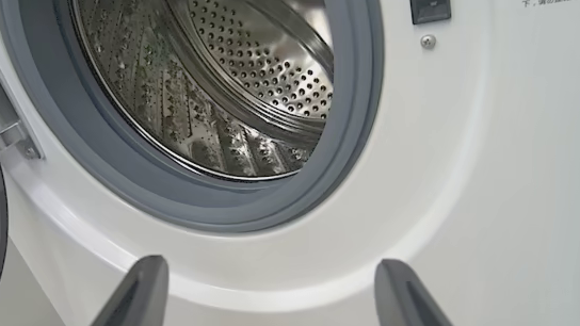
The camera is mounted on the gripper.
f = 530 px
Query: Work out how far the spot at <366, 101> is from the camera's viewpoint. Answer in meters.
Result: 0.346 m
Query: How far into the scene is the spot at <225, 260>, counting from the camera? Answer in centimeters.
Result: 48.3 cm
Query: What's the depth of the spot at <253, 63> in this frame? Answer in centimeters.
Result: 72.5 cm
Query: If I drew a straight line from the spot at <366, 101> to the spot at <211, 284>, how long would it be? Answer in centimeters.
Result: 25.6 cm
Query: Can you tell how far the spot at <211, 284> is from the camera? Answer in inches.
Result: 19.8 in
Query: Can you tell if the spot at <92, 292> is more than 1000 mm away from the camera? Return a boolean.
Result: false
